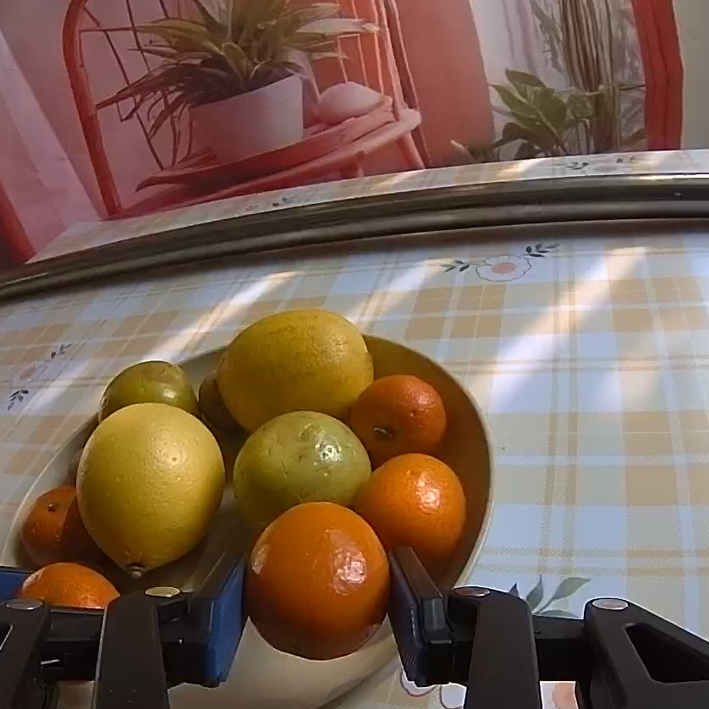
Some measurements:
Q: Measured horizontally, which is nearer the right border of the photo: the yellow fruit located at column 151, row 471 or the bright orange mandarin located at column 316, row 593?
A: the bright orange mandarin
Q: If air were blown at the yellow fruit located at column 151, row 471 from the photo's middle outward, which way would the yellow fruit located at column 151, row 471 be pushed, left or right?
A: left
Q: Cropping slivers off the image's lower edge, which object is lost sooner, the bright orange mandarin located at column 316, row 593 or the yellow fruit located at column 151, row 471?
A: the bright orange mandarin
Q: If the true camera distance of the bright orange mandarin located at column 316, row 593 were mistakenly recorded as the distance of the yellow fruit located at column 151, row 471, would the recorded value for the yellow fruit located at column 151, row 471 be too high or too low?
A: too low
